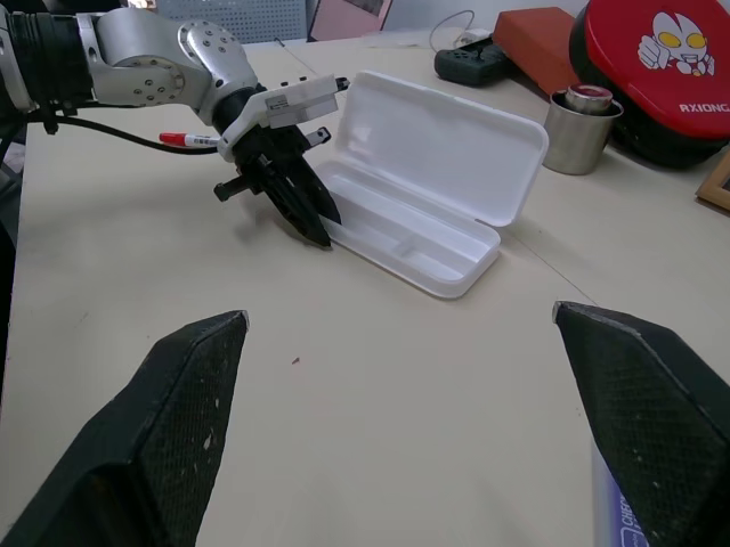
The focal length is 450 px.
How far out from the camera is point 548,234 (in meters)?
0.440

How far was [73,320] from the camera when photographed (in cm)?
32.1

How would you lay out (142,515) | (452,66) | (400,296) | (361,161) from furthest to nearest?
(452,66) > (361,161) > (400,296) > (142,515)

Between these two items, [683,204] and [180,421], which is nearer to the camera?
[180,421]

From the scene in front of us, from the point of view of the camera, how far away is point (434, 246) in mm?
399

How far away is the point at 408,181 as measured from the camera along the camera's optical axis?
18.28 inches

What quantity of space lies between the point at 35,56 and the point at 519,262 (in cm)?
39.6

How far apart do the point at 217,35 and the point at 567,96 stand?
38.6 cm

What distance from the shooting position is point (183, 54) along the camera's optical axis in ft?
1.145

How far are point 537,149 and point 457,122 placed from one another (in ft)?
0.257

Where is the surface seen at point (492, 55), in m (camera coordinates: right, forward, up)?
(0.213, 0.733, 0.354)

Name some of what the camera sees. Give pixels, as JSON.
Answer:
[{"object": "red marker", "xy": [187, 139]}]

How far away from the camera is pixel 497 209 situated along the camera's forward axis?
41.5cm

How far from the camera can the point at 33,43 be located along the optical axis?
0.990 feet

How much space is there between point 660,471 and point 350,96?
1.514ft

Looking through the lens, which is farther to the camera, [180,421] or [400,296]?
[400,296]

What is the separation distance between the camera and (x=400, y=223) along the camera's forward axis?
0.420 metres

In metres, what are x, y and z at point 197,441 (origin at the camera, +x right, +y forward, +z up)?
(-0.026, 0.073, -0.027)
